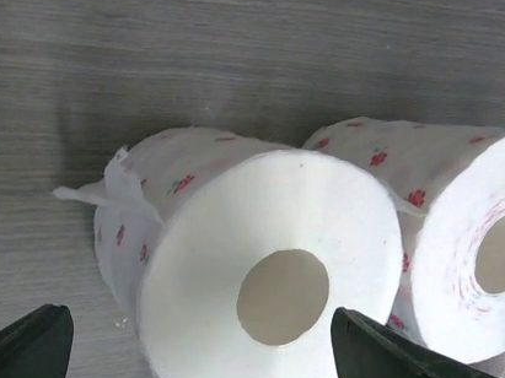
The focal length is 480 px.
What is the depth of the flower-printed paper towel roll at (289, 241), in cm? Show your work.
True size ≈ 10.3 cm
Edges: (136, 325), (385, 190)
Size in pixels = sqrt((385 - 136)^2 + (325 - 190)^2) = 283 px
Distance = focal length * true size / size in pixels = 480 * 10.3 / 283 = 17.5 cm
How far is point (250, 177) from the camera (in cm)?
15.5
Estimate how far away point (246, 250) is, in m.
0.16
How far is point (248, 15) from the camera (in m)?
0.25
